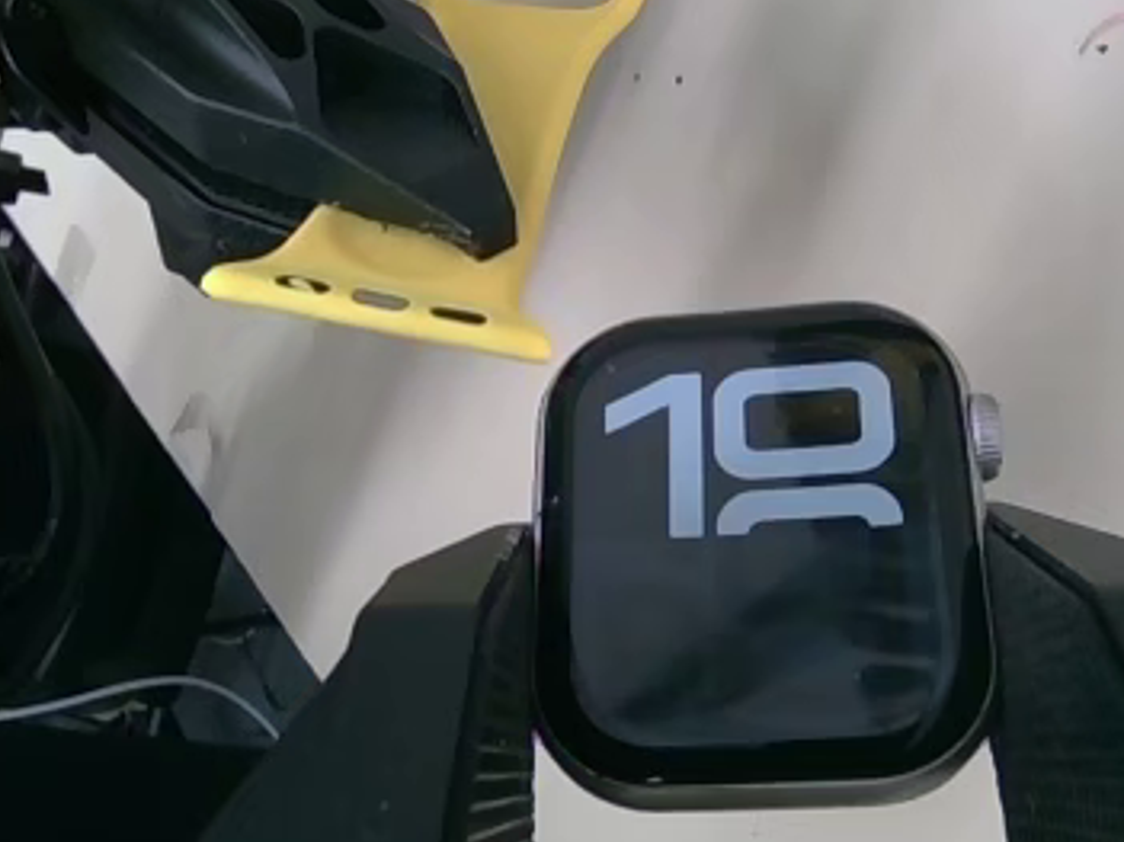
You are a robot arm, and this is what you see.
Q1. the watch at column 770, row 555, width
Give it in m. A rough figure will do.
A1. The estimated width of the watch at column 770, row 555 is 0.03 meters.

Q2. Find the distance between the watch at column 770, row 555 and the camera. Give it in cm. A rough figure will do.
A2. The camera sees the watch at column 770, row 555 at a depth of 10 centimeters.

